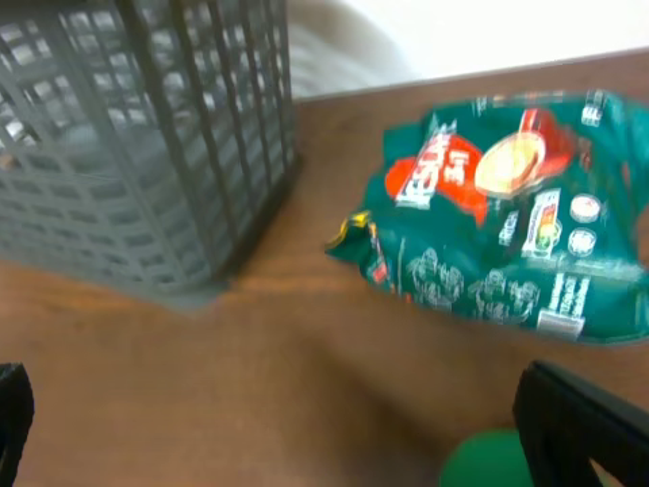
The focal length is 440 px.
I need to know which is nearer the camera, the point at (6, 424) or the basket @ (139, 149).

point at (6, 424)

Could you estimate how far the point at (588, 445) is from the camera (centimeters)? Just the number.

7.9

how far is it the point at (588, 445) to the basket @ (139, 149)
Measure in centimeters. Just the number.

23.1

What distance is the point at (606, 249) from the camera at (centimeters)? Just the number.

26.4

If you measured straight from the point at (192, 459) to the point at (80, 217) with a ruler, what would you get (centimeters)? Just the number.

17.8

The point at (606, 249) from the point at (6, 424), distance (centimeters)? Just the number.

28.9

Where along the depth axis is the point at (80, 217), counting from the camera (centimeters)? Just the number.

28.3

